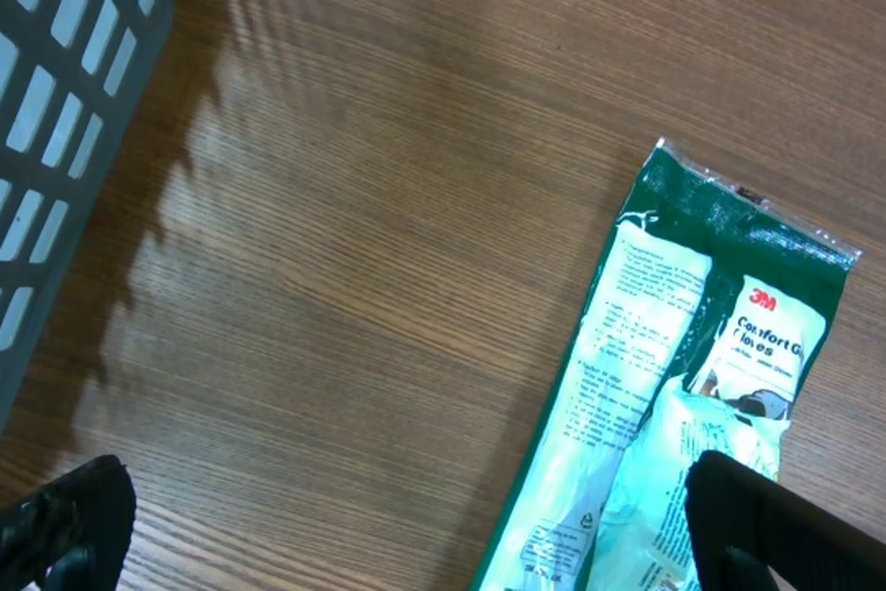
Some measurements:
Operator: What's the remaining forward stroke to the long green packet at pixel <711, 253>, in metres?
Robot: Around 0.191 metres to go.
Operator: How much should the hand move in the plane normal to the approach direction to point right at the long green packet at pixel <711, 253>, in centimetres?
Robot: The gripper should go 15.9 centimetres to the right and 3.0 centimetres down.
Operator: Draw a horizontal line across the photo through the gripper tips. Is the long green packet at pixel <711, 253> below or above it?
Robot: In the photo, the long green packet at pixel <711, 253> is above the gripper tips.
